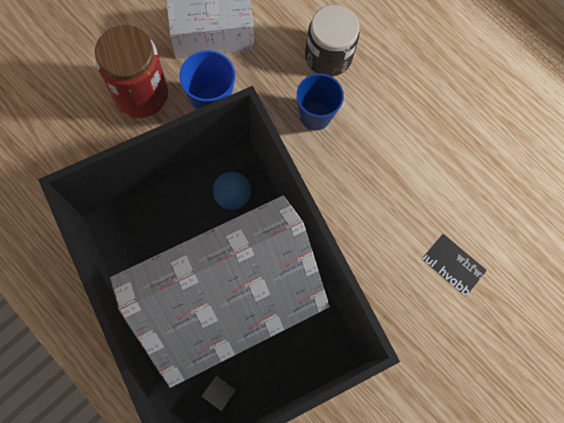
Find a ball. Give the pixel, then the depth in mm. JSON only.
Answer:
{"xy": [232, 190], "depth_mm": 912}

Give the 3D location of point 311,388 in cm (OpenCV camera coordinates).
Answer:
(4.2, 25.2, 89.6)

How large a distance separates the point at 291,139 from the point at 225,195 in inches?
6.21

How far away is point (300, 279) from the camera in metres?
0.744

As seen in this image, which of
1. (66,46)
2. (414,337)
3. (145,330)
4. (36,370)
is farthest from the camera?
(36,370)

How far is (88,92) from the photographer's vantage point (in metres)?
1.007

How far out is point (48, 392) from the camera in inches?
62.41

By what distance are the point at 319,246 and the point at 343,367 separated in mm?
191

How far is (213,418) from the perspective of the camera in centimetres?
88.0

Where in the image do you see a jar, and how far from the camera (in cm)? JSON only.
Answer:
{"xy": [131, 70], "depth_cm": 86.6}

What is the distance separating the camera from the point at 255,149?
985 mm

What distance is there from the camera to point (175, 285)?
2.216ft

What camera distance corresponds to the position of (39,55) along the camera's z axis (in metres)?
1.021

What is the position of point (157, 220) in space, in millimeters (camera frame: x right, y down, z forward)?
(-189, 14, 952)

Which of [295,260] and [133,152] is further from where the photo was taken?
[133,152]

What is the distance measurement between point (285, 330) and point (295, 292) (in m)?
0.182

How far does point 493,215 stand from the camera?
0.978 meters

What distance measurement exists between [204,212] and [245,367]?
0.239 m

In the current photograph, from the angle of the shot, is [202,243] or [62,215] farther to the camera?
[62,215]
